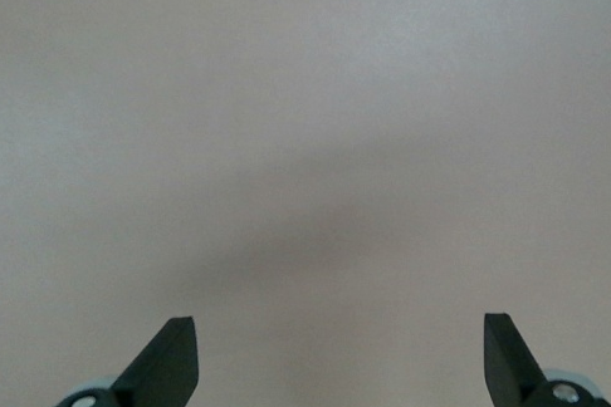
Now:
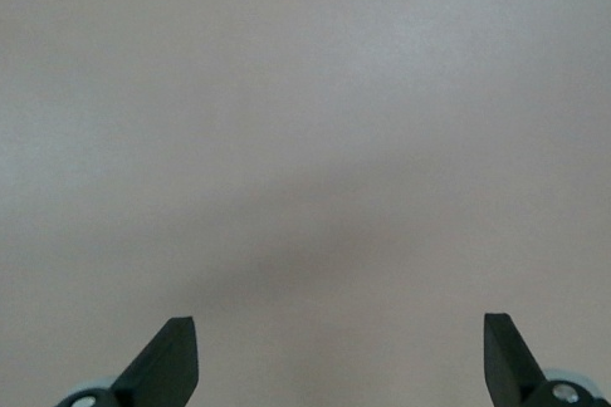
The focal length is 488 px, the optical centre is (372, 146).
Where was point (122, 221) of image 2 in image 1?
[115, 221]
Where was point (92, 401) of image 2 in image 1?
on the gripper
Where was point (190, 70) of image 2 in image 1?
[183, 70]
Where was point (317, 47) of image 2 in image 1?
[312, 47]
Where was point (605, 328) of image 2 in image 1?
[598, 330]
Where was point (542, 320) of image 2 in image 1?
[535, 322]
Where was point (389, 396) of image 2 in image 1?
[382, 395]
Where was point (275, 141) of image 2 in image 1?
[269, 142]
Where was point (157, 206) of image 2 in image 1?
[151, 206]
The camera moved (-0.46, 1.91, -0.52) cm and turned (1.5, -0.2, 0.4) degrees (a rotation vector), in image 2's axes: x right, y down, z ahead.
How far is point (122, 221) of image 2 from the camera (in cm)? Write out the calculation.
Match in image 1: (115, 221)
Lens distortion: small
Without the rotation = (115, 221) rotated by (-1.5, 0.2, -0.4) degrees = (117, 236)
Parallax in y = 236 - 221 = 15 px
Pixels from centre = 236 - 146 = 90 px
Depth = (focal length * move down - pixels from centre * move ahead) / parallax = (488 * 1.91 - 90 * (-0.52)) / 15 = (932.08 - (-46.8)) / 15 = 978.88 / 15 = 65.3 cm
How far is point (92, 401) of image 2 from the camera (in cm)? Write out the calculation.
Match in image 1: it moves with the camera, so can't triangulate
Depth by eye ≈ 11.0 cm
